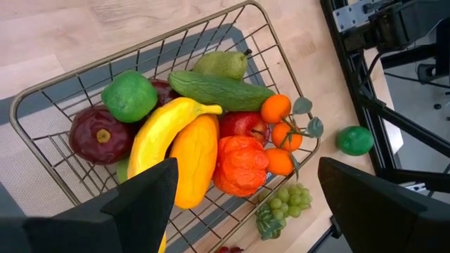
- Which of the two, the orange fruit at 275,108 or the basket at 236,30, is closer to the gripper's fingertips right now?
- The orange fruit.
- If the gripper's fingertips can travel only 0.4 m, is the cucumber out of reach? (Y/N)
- N.
